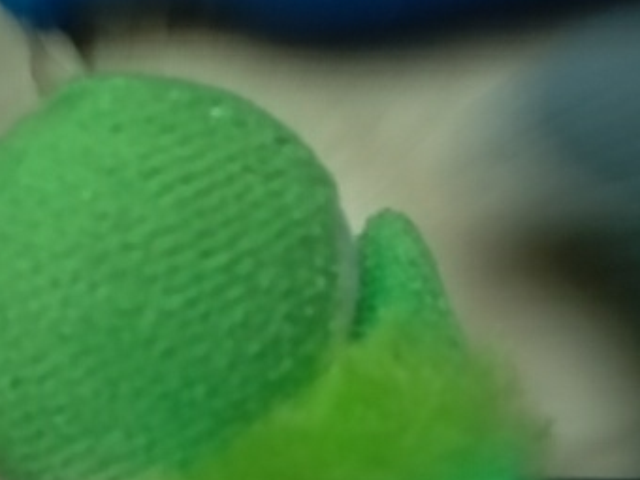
[request] How far back from the lens is the spot at 61,51? Reply in plain English.
[reply] Somewhere near 11.8 centimeters.
[request] How far is the spot at 388,183 from me, looking through this camera? Reply in plain English.
[reply] Estimated at 11.0 centimeters.
[request] Less than 20 centimeters between the lens and the spot at 83,48? Reply YES or NO.
[reply] YES.
[request] How far do you reckon the spot at 61,51 is from the spot at 38,12? Reply in plain English.
[reply] The distance is about 0.9 centimeters.
[request] how far away is the spot at 121,21 from the spot at 430,128
Reply in plain English.
[reply] I get 6.0 centimeters.
[request] How far back from the lens is the spot at 430,128? Reply in plain English.
[reply] About 11.2 centimeters from the camera.
[request] Could you estimate how far the spot at 38,12 is from the camera? Reply in plain English.
[reply] It's 11.1 centimeters away.
[request] Does the spot at 121,21 sit beyond the 26 centimeters mark from the camera? Reply YES or NO.
[reply] NO.
